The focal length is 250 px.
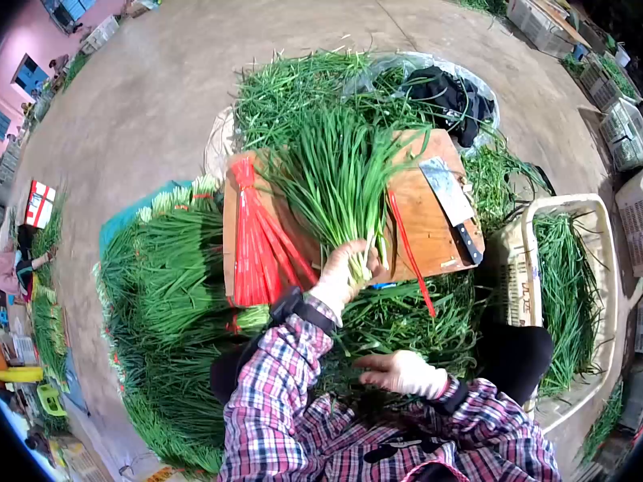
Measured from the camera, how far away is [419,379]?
313 millimetres

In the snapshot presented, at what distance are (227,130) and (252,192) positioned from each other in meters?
0.597

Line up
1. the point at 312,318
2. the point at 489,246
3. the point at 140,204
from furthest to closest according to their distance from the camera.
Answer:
1. the point at 140,204
2. the point at 489,246
3. the point at 312,318

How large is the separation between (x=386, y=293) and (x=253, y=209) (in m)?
0.387

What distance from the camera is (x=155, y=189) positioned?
0.919 m

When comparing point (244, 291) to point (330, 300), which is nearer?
point (330, 300)

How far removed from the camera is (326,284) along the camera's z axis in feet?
1.298

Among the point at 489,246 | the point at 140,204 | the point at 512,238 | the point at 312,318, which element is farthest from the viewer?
the point at 140,204

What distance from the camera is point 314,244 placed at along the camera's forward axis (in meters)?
0.535

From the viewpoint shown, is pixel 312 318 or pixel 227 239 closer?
pixel 312 318

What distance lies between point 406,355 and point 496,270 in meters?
0.445

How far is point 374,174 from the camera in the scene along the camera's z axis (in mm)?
462

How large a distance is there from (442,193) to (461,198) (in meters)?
0.049

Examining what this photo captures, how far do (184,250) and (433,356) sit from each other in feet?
2.424

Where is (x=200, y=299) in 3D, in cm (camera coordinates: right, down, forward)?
(-34.9, 17.2, 63.7)

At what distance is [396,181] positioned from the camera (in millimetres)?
529

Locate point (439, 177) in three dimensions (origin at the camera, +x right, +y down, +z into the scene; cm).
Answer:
(27.7, -14.8, 51.9)

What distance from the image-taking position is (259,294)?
49.7 centimetres

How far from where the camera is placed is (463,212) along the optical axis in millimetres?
492

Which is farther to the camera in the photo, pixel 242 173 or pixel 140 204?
pixel 140 204

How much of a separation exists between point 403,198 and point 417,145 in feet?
0.506

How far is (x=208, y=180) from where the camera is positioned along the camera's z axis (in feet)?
2.841

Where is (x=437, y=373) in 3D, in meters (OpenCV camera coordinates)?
(0.180, 0.214, 0.321)
